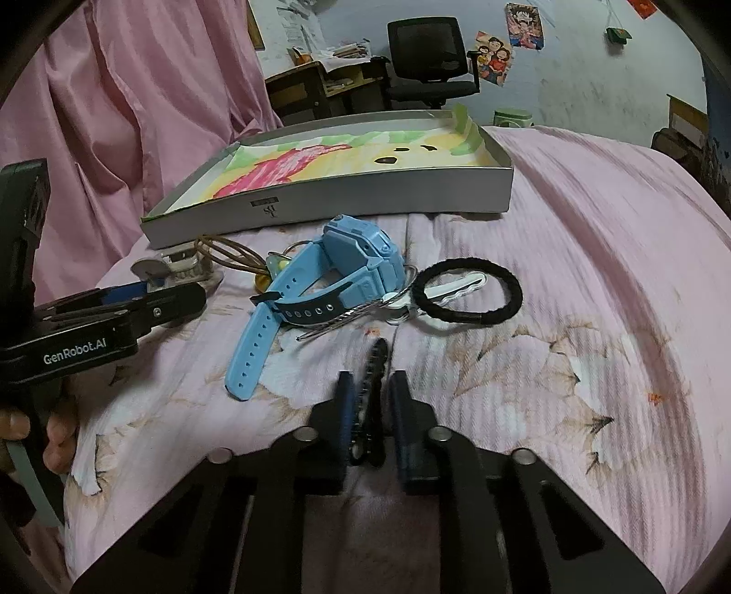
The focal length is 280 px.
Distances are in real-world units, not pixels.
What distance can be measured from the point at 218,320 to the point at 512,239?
18.9 centimetres

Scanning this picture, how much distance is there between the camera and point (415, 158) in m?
0.259

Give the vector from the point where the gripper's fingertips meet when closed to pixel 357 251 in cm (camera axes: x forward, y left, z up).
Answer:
(0.4, 0.6, 6.4)

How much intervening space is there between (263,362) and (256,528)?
9.5 cm

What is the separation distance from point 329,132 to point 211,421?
39.8 cm

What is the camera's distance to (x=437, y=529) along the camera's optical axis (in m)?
0.069

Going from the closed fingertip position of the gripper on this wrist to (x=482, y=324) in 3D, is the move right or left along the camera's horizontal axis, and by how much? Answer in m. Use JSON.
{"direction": "right", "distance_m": 0.050}

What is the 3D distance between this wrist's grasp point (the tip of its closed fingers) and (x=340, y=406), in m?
0.039

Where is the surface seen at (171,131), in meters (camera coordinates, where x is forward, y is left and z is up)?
(0.539, 0.571, 0.512)

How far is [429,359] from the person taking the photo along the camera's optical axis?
0.377ft

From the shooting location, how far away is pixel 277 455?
0.219 feet

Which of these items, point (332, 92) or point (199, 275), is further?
point (332, 92)

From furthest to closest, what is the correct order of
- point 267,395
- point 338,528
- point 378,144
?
point 378,144
point 267,395
point 338,528

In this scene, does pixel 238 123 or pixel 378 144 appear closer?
pixel 378 144

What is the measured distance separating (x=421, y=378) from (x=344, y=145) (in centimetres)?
32.2

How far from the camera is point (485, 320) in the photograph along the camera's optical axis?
11.7cm

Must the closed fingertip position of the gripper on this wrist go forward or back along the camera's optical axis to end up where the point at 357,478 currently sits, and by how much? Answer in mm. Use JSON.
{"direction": "back", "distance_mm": 41}

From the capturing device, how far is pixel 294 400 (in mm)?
112

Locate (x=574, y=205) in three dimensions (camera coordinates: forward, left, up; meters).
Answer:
(0.165, -0.162, 0.081)

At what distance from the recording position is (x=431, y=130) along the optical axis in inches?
12.80

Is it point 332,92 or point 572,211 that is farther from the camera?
point 332,92

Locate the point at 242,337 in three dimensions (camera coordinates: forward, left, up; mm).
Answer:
(124, 60, -14)

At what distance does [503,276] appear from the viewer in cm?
13.6

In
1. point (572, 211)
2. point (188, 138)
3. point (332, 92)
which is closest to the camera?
point (572, 211)

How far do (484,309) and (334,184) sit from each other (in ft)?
0.408

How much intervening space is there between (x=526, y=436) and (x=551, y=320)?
59 millimetres

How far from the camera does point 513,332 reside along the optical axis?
0.113 m
